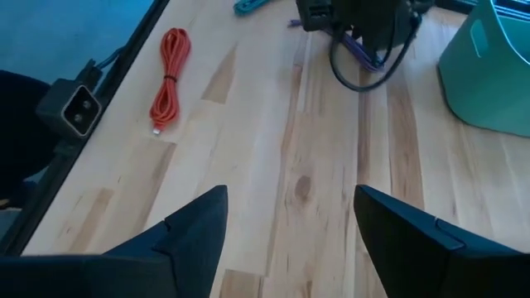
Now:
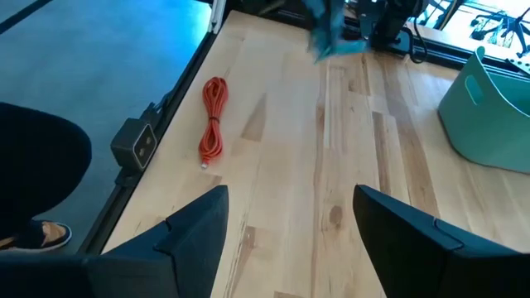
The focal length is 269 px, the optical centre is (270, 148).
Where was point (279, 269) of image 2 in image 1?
[233, 245]
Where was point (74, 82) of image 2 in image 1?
[58, 38]
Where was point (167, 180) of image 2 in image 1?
[114, 149]
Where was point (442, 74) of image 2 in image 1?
[449, 20]
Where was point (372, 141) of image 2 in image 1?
[354, 102]
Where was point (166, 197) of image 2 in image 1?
[112, 168]
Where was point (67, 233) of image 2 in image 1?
hidden
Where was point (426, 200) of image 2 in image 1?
[408, 169]
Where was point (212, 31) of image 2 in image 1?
out of view
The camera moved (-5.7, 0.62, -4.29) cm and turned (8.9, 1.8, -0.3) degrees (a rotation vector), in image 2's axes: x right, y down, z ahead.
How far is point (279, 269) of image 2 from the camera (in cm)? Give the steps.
In image 1: (233, 245)
Lens distortion: small
With the camera's turn undone = (233, 245) rotated by (-8.9, -1.8, 0.3) degrees = (221, 296)
Disparity in x = 221 - 279 = -58 px
Pixels from centre = 221 - 270 = -49 px
Depth = (focal length · move right - pixels from centre · move ahead) / disparity = (269 · (-5.7) - (-49) · (-4.29)) / (-58) = (-1533.3 - 210.21) / (-58) = -1743.51 / (-58) = 30.1 cm
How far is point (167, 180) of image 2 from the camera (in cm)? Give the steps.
In image 1: (114, 149)
Lens distortion: small
With the camera's turn undone = (114, 149) rotated by (-8.9, -1.8, 0.3) degrees = (100, 191)
Disparity in x = 100 - 167 = -67 px
Pixels from centre = 100 - 270 = -170 px
Depth = (focal length · move right - pixels from centre · move ahead) / disparity = (269 · (-5.7) - (-170) · (-4.29)) / (-67) = (-1533.3 - 729.3) / (-67) = -2262.6 / (-67) = 33.8 cm
